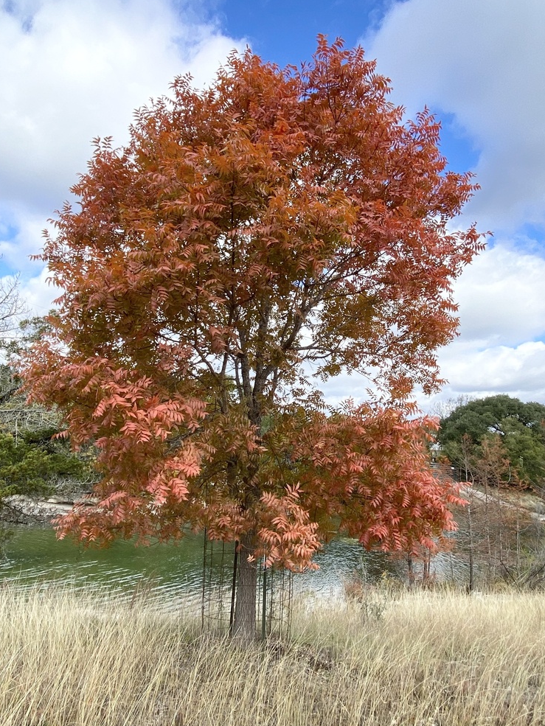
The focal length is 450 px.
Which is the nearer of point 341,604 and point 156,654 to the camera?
point 156,654

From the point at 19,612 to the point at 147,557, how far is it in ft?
41.6

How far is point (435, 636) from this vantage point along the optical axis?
559 centimetres

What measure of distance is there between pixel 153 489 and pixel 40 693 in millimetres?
2289

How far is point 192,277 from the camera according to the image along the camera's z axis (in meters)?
3.78

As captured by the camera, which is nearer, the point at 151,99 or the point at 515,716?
the point at 515,716

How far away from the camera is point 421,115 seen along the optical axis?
505 centimetres

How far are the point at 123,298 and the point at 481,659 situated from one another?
17.2 ft

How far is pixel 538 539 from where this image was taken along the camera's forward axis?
17417mm

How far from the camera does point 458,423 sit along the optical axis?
33.3m

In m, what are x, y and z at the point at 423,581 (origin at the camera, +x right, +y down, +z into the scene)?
(4.60, 6.64, 13.76)

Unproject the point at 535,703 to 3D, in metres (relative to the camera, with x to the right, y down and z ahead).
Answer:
(2.29, 2.97, 3.95)

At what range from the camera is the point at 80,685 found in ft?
12.3

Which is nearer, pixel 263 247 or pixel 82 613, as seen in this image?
pixel 263 247

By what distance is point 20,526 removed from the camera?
1686 cm

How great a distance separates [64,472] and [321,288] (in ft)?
36.4

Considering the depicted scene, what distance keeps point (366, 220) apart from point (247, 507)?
2998mm

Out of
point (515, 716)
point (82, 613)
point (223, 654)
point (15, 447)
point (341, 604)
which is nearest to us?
point (515, 716)

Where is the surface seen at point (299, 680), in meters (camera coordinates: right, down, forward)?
(0.23, 2.76, 3.93)

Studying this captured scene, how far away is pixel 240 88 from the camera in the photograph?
4.56 metres

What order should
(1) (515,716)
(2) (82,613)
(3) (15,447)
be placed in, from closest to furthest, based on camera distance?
(1) (515,716) → (2) (82,613) → (3) (15,447)

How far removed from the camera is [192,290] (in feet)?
12.1

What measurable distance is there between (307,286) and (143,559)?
1553 cm
